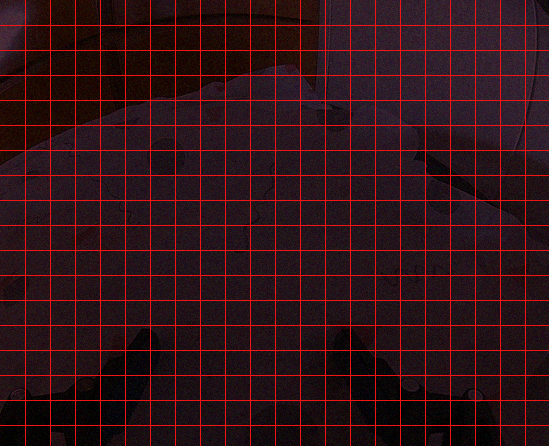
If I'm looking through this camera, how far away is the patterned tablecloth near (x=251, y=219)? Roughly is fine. 7 inches
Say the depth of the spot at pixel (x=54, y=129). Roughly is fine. 11 inches
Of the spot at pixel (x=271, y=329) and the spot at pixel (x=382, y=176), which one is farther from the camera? the spot at pixel (x=382, y=176)
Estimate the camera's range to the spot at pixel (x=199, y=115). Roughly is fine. 11 inches
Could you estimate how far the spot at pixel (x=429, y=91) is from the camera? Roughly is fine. 12 inches
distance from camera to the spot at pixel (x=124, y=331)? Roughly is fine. 4 inches
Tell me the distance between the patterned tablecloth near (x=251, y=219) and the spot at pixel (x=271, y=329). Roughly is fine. 3 inches
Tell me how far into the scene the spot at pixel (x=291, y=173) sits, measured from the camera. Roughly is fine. 8 inches
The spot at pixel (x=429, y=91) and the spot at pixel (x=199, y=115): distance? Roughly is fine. 13 inches
